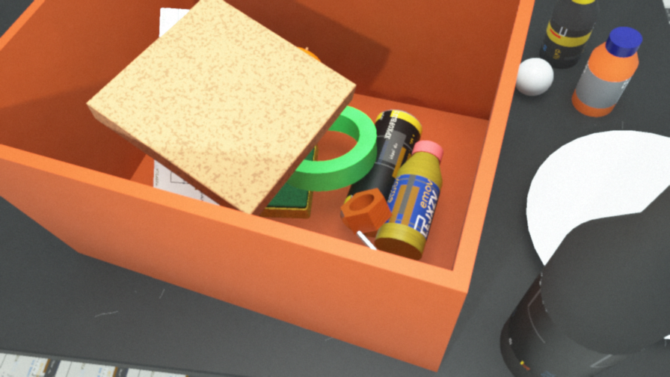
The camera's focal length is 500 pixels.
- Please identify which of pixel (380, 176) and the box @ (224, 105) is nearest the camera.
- The box @ (224, 105).
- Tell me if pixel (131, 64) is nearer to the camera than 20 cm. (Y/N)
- N.
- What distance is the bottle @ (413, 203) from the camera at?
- 45.4 cm.
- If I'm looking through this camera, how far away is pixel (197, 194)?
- 48.3 cm.
